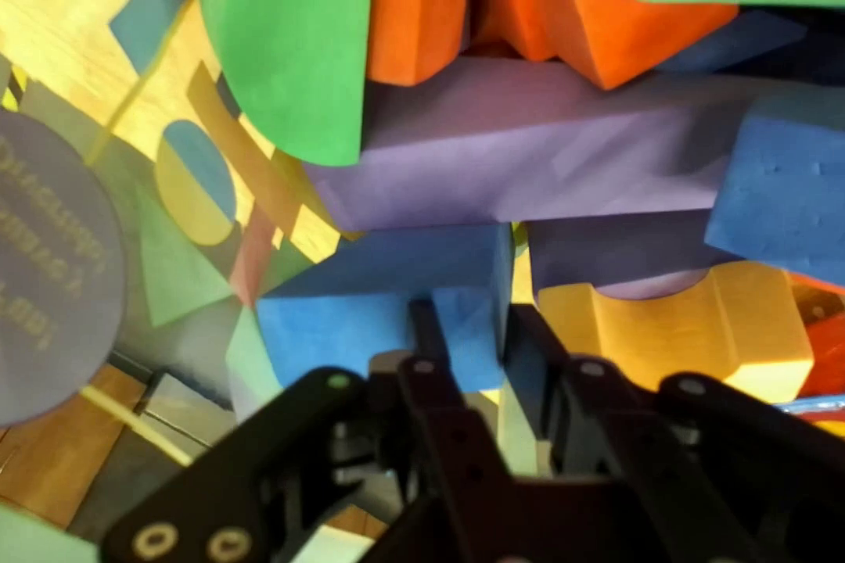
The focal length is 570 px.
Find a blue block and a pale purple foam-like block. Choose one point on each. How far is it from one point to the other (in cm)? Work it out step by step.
Blue block: pixel (789, 221), depth ~ 13.4 cm
Pale purple foam-like block: pixel (505, 143), depth ~ 16.9 cm
Gap in the image plane ~ 6.4 cm
Depth gap = 16.9 - 13.4 = 3.5 cm
Straight-line distance = sqrt(gap in the image plane**2 + depth gap**2) = sqrt(6.4**2 + 3.5**2) = 7.3 cm
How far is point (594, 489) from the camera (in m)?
0.093
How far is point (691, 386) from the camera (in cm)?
11.9
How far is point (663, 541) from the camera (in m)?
0.073
